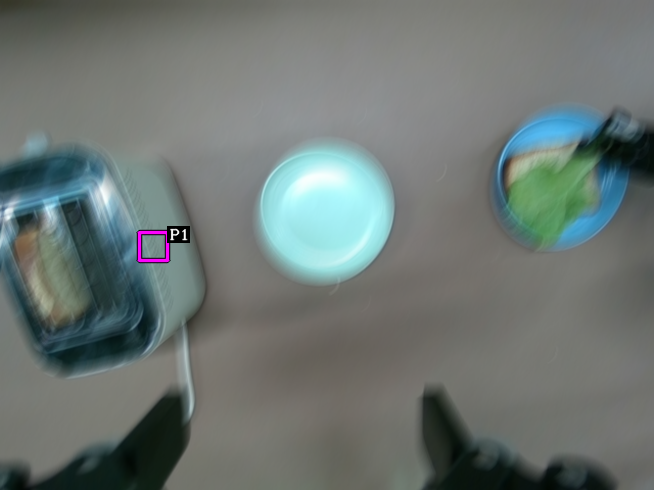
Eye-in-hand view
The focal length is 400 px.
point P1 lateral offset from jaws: 20.1 centimetres to the left
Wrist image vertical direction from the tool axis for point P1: Up
